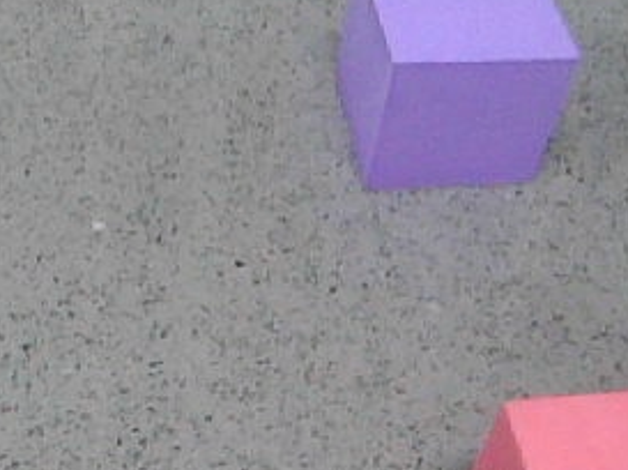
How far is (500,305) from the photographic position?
366 mm

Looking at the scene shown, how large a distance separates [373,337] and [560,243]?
78mm

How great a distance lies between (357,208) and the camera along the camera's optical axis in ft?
1.269

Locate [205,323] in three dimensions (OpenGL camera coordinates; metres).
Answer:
(-0.034, -0.027, -0.350)

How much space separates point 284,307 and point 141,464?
2.72 inches

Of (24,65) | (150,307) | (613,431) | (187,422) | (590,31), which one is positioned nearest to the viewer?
(613,431)

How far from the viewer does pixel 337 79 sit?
0.429m

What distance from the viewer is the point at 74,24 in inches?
17.15

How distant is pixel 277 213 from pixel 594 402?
5.53 inches

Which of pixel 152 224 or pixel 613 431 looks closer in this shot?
pixel 613 431

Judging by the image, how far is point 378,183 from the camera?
0.390m

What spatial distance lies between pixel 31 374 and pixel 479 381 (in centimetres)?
13.4

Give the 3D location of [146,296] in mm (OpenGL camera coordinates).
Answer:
(-53, -19, -354)

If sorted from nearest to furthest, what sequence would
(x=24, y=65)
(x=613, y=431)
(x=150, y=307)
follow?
(x=613, y=431) < (x=150, y=307) < (x=24, y=65)

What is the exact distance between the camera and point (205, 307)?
1.160 ft

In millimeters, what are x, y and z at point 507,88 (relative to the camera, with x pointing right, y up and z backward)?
(62, 47, -365)

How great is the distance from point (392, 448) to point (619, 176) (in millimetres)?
145

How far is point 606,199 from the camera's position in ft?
1.323

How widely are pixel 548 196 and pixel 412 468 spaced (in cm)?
12.2

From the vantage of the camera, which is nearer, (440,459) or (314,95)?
(440,459)

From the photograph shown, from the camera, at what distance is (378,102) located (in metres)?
0.369

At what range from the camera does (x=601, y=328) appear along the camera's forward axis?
365mm

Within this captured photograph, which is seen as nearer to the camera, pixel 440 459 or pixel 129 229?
pixel 440 459
